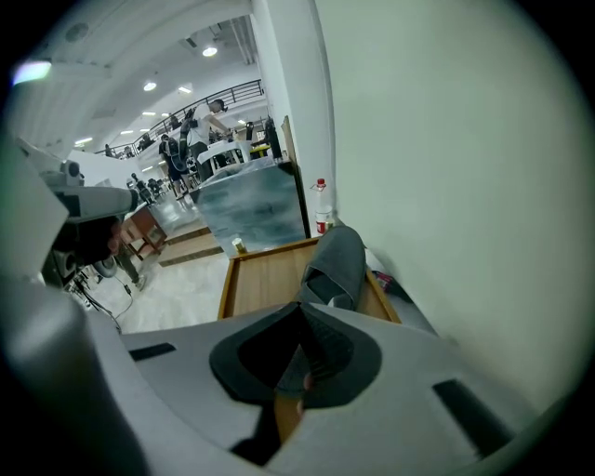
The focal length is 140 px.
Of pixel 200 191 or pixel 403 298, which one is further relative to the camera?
pixel 200 191

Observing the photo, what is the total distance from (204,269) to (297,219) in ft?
4.017

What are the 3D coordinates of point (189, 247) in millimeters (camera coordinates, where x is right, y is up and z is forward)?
(-1394, -198, 1477)

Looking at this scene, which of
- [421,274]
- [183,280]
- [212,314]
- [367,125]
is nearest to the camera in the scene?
[421,274]

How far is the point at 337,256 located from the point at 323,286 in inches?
2.31

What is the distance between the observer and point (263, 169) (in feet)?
1.852

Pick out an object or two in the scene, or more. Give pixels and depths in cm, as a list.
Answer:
- wooden table (266, 279): 28.2 cm
- slipper (337, 266): 23.0 cm

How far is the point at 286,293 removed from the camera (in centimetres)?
25.1

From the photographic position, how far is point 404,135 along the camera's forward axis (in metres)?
0.217

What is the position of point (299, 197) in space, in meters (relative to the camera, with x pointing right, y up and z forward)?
(-0.001, 0.173, 0.683)

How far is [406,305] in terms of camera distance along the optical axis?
1.241 ft

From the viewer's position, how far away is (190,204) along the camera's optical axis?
93.46 inches

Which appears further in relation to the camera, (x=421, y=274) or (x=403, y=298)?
(x=403, y=298)

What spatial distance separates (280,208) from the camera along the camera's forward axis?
2.261ft

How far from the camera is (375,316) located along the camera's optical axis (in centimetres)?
18.9

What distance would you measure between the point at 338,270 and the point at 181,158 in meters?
4.091

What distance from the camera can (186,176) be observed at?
2.929 m

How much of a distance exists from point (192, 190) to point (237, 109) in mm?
5755
